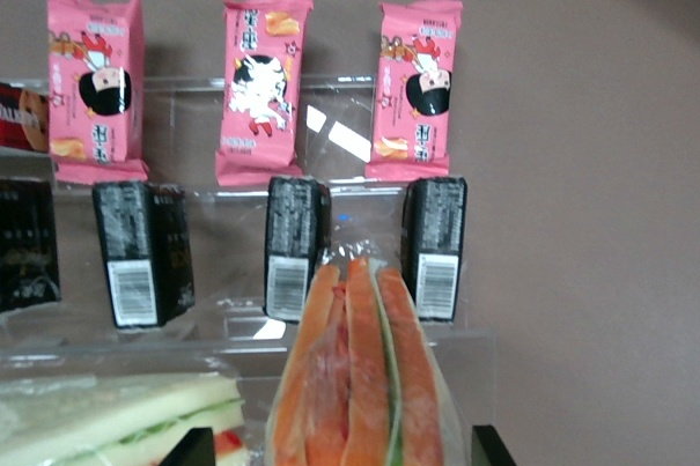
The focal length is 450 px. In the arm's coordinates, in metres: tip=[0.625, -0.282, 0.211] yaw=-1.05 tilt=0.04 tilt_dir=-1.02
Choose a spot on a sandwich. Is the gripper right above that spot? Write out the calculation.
Sandwich: pixel (81, 436)
Where the gripper would land: (347, 431)
Error right in the image ≈ -0.102 m
Error up in the image ≈ -0.007 m
Image right, in the arm's axes = (cos(yaw), sin(yaw)) = (cos(-1.05), sin(-1.05)) = (0.498, -0.867)
Image up, in the arm's axes = (-sin(yaw), cos(yaw)) = (0.867, 0.498)
Move = error right × image right + error up × image up = -0.102 × (0.498, -0.867) + (-0.007) × (0.867, 0.498) = (-0.057, 0.085) m
New position = tip + move = (0.625, -0.282) + (-0.057, 0.085) = (0.568, -0.197) m
Length of the move = √((-0.057)² + 0.085²) = 0.102 m
Lined up (within 0.02 m)? 0.102 ≥ 0.02, so no
